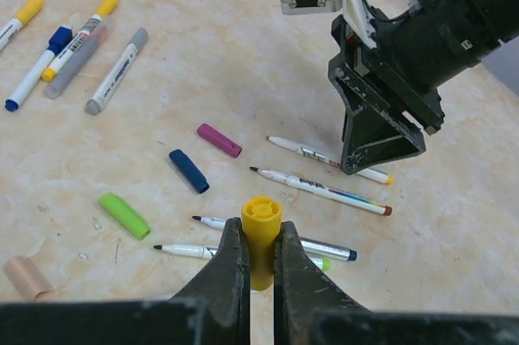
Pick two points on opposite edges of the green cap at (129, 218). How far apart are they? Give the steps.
Physical span ≈ 4.3 cm
Opposite edges: (104, 195), (147, 235)
Apparent span = √((147 − 104)² + (235 − 195)²) = 59 px
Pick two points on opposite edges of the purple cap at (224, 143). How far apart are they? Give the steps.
Physical span ≈ 4.3 cm
Opposite edges: (199, 127), (239, 153)
Apparent span = √((239 − 199)² + (153 − 127)²) = 48 px
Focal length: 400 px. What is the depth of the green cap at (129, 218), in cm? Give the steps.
Depth = focal length × physical span / apparent span = 400 × 4.3 / 59 = 29.2 cm
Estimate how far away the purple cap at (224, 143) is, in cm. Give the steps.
Depth = focal length × physical span / apparent span = 400 × 4.3 / 48 = 35.8 cm
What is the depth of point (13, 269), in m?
0.245
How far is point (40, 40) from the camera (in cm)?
36.8
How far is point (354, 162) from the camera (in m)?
0.353
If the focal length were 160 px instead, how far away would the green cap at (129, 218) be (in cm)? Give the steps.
Depth = focal length × physical span / apparent span = 160 × 4.3 / 59 = 11.7 cm
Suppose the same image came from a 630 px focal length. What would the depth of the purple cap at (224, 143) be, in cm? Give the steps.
Depth = focal length × physical span / apparent span = 630 × 4.3 / 48 = 56.4 cm
